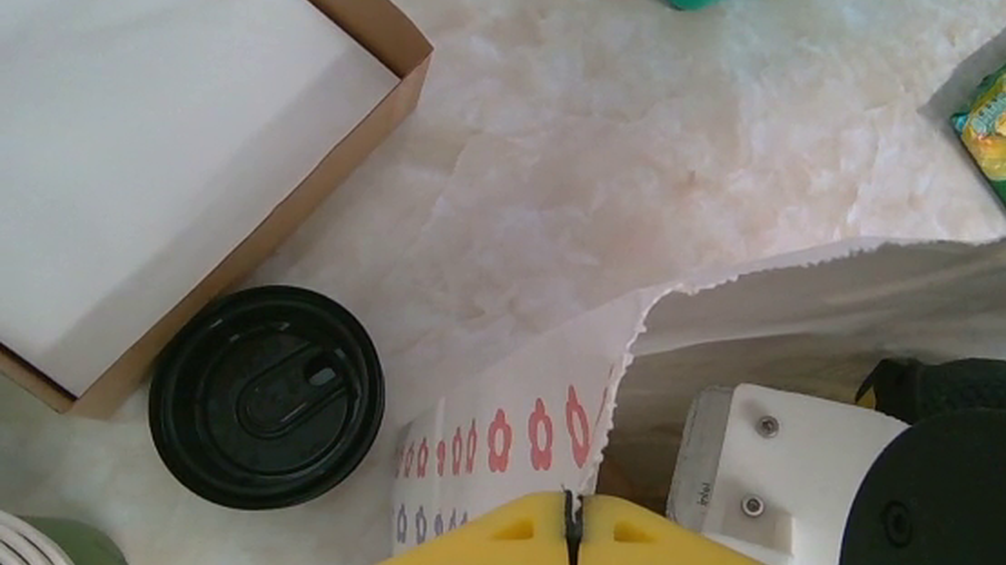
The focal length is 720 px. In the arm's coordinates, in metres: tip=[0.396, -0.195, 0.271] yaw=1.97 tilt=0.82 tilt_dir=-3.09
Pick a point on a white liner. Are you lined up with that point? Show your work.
White liner: pixel (162, 104)
Going straight down, the gripper lands at: (378, 506)
Gap right in the image ≈ -0.112 m
Gap up in the image ≈ 0.170 m
Image right, in the arm's axes = (cos(yaw), sin(yaw)) = (cos(1.97), sin(1.97)) = (-0.389, 0.921)
Image up, in the arm's axes = (-sin(yaw), cos(yaw)) = (-0.921, -0.389)
Move = gap right · image right + gap up · image up = -0.112 · (-0.389, 0.921) + 0.170 · (-0.921, -0.389) = (-0.113, -0.169) m
Target = tip + move = (0.396, -0.195) + (-0.113, -0.169) = (0.283, -0.364) m
Distance to move = √((-0.113)² + (-0.169)²) = 0.203 m
Lined up (within 0.02 m)? 0.203 ≥ 0.02, so no
